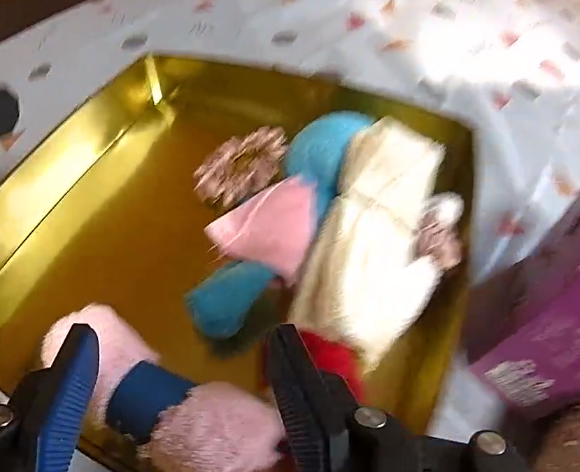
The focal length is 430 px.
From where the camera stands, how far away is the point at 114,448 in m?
0.188

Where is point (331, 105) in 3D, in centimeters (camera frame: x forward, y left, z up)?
(31.7, -3.4, 9.8)

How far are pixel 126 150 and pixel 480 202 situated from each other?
28.5 cm

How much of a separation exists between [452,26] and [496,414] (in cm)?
41.3

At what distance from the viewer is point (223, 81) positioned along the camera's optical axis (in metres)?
0.340

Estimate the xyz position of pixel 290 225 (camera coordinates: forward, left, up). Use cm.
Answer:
(23.0, 0.0, 0.5)

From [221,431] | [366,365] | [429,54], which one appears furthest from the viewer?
[429,54]

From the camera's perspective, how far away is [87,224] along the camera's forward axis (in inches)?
11.06

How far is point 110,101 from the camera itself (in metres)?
0.312

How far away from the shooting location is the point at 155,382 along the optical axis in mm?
182

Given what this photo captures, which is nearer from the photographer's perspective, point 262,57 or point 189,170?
point 189,170

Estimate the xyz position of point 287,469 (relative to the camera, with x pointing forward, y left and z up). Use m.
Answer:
(0.184, -0.005, -0.110)

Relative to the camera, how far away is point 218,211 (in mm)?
291

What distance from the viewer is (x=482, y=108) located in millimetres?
376

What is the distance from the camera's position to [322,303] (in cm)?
18.3

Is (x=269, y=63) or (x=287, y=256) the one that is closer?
(x=287, y=256)

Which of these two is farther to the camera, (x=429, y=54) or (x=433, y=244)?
(x=429, y=54)

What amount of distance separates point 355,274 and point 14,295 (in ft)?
0.714

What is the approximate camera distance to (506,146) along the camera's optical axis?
347 mm

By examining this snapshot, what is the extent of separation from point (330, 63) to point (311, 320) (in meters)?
0.288

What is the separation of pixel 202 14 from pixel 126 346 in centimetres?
44.2

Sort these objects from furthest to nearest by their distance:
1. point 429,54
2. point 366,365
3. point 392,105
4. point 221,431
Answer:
point 429,54
point 392,105
point 366,365
point 221,431

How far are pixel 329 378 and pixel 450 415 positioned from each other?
159 millimetres
